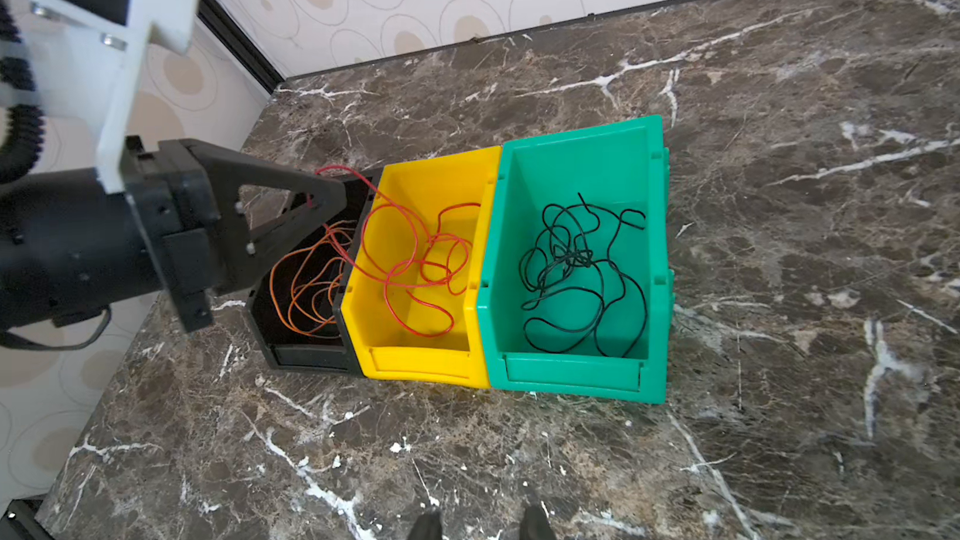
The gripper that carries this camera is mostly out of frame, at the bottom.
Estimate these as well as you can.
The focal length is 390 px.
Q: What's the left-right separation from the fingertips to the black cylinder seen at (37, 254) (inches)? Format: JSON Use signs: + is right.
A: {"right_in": -6.8}
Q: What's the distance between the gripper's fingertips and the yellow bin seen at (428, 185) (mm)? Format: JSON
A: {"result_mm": 324}
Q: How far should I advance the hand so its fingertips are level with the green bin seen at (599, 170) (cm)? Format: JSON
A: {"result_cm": 26.4}
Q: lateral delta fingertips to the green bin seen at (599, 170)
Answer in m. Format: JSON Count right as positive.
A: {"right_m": 0.099}
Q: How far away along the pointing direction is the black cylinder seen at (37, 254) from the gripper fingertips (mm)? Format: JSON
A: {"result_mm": 87}
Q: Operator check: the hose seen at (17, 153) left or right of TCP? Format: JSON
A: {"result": "left"}
